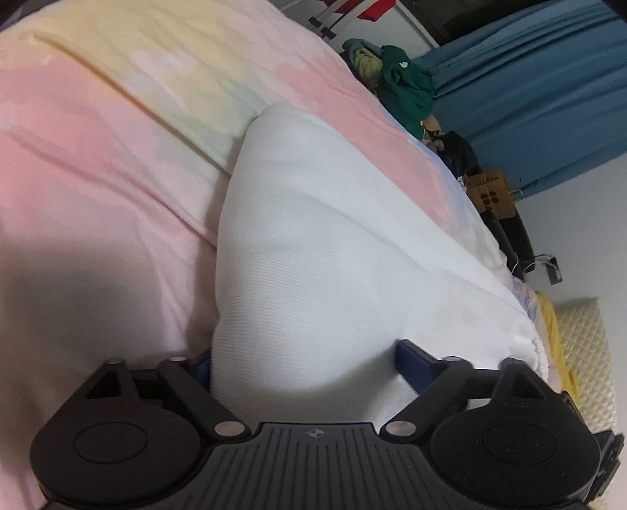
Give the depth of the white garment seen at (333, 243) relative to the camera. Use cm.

12.4

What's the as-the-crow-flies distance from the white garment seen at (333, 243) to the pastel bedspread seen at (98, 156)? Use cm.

13.3

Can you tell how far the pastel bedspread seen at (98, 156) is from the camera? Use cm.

11.5

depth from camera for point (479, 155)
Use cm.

164.9

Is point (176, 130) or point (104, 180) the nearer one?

point (104, 180)

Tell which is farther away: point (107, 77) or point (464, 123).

point (464, 123)

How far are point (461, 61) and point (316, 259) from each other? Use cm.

169.4

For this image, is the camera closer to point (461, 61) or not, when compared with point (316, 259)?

No

